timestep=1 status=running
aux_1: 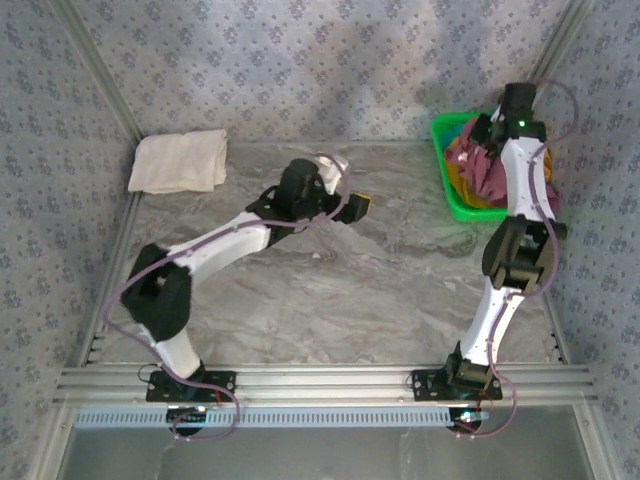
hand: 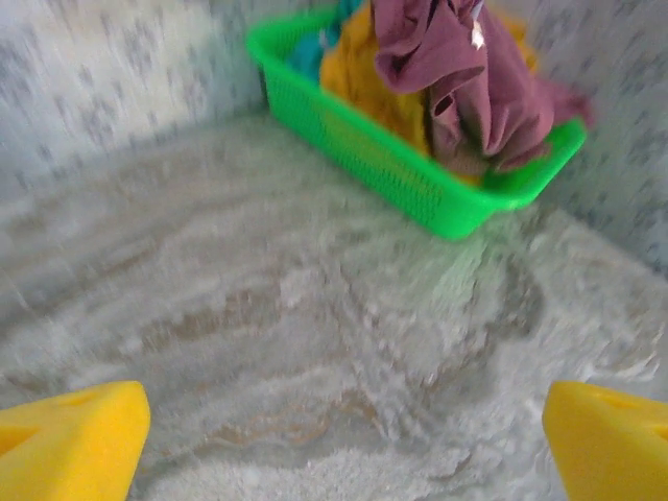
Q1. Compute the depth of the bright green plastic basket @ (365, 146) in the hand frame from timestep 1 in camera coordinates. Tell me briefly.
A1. 42.6 cm or so.

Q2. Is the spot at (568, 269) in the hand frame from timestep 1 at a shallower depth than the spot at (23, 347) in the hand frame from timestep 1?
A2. no

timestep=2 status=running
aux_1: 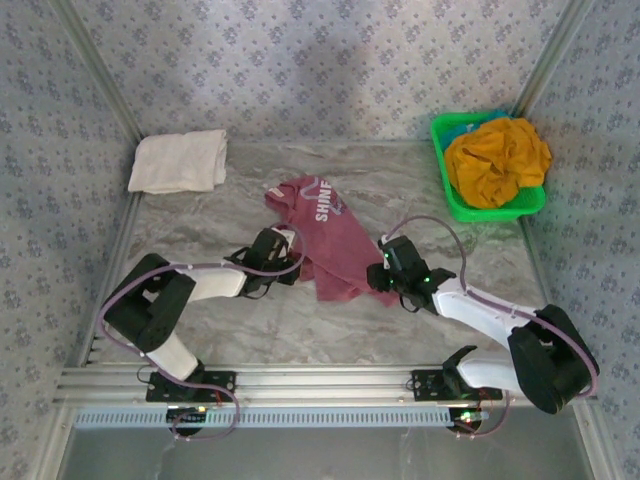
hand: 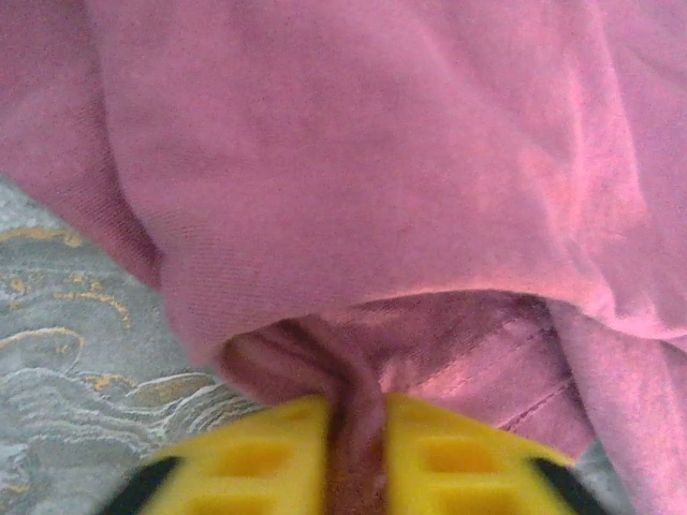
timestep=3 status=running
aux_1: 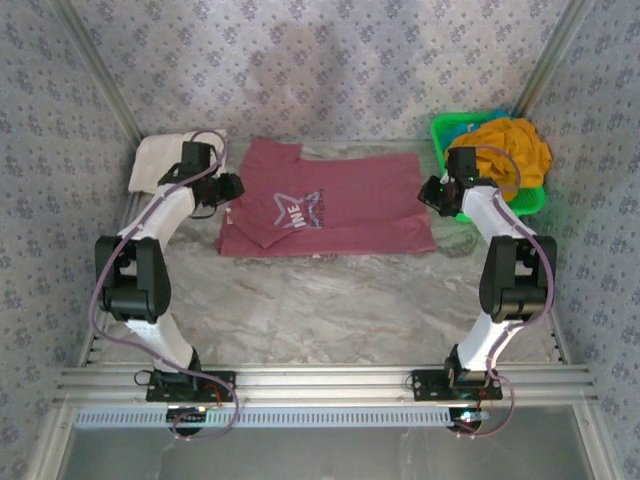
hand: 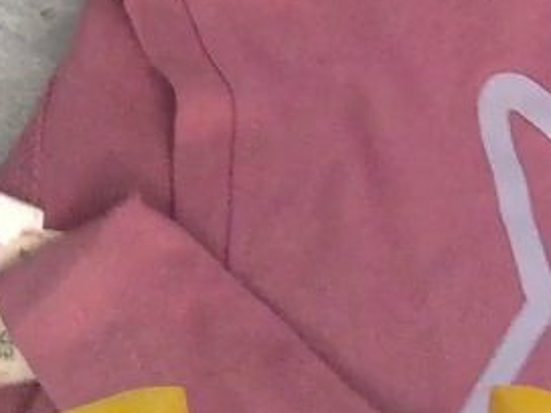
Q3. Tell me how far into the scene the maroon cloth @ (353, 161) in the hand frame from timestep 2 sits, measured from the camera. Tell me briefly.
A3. Roughly 8.4 cm.

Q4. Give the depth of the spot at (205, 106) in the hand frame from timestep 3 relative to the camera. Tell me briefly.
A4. Approximately 21.8 cm.

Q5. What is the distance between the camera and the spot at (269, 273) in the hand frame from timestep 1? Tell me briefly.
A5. The spot at (269, 273) in the hand frame from timestep 1 sits about 38.1 cm away.

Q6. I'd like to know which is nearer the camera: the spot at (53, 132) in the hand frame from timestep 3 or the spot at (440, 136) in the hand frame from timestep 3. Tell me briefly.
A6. That's the spot at (53, 132) in the hand frame from timestep 3.

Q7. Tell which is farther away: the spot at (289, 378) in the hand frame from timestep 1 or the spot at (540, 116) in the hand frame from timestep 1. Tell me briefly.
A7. That would be the spot at (540, 116) in the hand frame from timestep 1.

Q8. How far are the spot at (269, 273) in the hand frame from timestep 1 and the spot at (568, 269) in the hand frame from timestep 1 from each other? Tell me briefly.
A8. 33.6 cm or so.

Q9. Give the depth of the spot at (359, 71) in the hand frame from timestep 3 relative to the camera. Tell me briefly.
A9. About 23.2 cm.

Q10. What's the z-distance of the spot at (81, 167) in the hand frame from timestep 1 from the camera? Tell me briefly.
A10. Roughly 41.9 cm from the viewpoint.

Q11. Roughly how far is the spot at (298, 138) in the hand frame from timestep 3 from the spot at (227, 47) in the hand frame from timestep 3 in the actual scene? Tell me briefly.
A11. Close to 3.2 cm.

